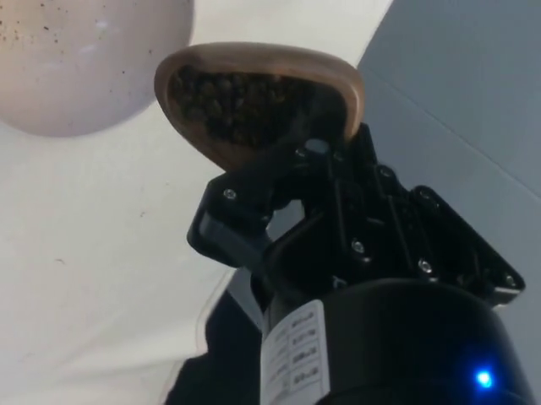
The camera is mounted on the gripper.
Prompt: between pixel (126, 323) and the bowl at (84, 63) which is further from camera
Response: Pixel (126, 323).

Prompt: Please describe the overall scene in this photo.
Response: A black robotic gripper holds a brownish container with dark contents over a white surface. Part of a pale, rounded object with dark specks is visible in the upper left corner. A grey surface occupies the right side of the view.

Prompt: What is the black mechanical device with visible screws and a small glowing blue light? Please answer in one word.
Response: Gripper

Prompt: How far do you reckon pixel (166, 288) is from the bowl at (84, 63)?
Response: Roughly 13.6 inches in a straight line.

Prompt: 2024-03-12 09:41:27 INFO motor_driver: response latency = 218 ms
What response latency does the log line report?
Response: 218 ms

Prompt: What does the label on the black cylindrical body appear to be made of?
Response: Paper or thin plastic

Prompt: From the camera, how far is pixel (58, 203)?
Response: The depth is 15.3 inches.

